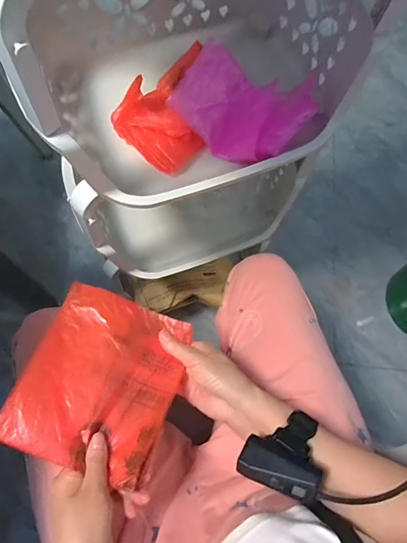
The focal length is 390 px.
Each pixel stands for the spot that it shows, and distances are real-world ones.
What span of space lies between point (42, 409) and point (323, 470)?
26.4 centimetres

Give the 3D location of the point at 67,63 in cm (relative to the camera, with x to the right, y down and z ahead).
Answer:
(-18.2, -27.7, 52.5)

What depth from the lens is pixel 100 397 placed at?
15.00 inches

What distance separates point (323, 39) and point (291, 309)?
13.73 inches

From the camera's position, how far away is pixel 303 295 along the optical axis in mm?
586

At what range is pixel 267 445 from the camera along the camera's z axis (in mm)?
352

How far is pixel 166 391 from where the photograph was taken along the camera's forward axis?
0.42m

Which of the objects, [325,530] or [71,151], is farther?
[71,151]

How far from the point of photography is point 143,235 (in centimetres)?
74.4

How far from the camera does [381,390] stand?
997 millimetres

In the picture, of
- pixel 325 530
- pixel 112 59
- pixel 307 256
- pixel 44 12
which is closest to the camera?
pixel 325 530

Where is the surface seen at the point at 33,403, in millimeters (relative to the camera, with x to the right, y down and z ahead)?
(-154, 119, 346)

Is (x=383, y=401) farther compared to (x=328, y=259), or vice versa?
(x=328, y=259)

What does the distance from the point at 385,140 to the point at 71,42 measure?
1.07m

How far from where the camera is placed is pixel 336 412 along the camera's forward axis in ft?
1.52

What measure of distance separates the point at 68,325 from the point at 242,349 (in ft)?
0.79

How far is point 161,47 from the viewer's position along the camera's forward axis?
0.57m

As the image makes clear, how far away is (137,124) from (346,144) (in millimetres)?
936

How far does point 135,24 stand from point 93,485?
54.5 cm

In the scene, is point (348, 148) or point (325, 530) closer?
point (325, 530)

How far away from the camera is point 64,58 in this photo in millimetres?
520

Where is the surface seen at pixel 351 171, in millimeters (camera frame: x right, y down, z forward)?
(451, -304, 1235)

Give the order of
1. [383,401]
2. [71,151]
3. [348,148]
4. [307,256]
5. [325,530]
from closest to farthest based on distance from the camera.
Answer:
1. [325,530]
2. [71,151]
3. [383,401]
4. [307,256]
5. [348,148]
